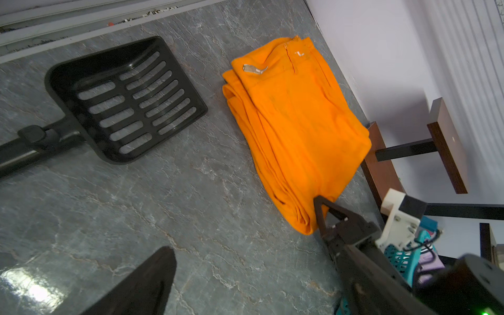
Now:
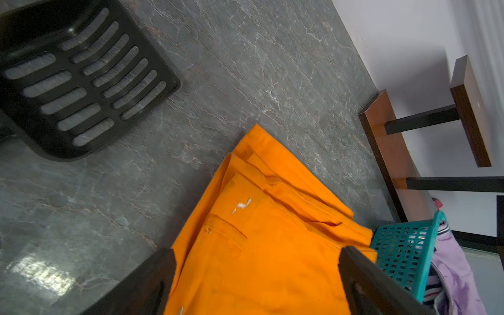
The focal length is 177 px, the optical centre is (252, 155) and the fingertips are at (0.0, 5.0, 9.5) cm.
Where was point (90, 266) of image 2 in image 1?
[122, 255]
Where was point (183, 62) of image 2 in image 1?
[207, 91]
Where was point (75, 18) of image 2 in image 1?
[135, 57]
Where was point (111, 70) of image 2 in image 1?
[153, 96]
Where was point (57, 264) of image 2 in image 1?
[97, 251]
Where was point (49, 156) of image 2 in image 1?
[107, 159]
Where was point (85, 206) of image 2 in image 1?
[123, 203]
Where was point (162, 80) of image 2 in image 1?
[193, 106]
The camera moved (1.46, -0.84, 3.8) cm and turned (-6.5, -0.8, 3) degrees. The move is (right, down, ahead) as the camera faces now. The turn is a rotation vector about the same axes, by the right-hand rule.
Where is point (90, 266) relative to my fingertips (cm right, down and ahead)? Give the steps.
Match in image 1: (122, 255)
Lens distortion: small
Without the rotation = (122, 255) rotated by (6.5, 0.8, -3) degrees = (137, 235)
Shift in x = 137 - 90 = 47 px
Pixels from centre = 137 - 252 = -115 px
Depth = (focal length · move right - pixels from centre · move ahead) / shift = (177 · 1.46 - (-115) · 3.8) / 47 = (258.42 - (-437)) / 47 = 695.42 / 47 = 14.8 cm
Right of the camera ≈ -13.7 cm
Down from the camera ≈ 8.8 cm
Offset = (right, down, depth) - fingertips = (-13.7, 8.8, 14.8) - (0.0, 5.0, 9.5) = (-13.7, 3.8, 5.3) cm
If I closed now, would that point be between the fingertips? no
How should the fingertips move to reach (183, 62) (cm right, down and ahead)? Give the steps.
Match in image 1: (207, 91)
Lens distortion: small
Without the rotation = (207, 91) rotated by (6.5, 0.8, -3) degrees = (204, 70)
Shift in x = 204 - 183 = 21 px
Pixels from centre = 204 - 252 = -48 px
Depth = (focal length · move right - pixels from centre · move ahead) / shift = (177 · 1.46 - (-48) · 3.8) / 21 = (258.42 - (-182.4)) / 21 = 440.82 / 21 = 21.0 cm
Right of the camera ≈ -8.2 cm
Down from the camera ≈ -10.4 cm
Offset = (right, down, depth) - fingertips = (-8.2, -10.4, 21.0) - (0.0, 5.0, 9.5) = (-8.2, -15.4, 11.5) cm
If I closed now, would that point be between the fingertips? no
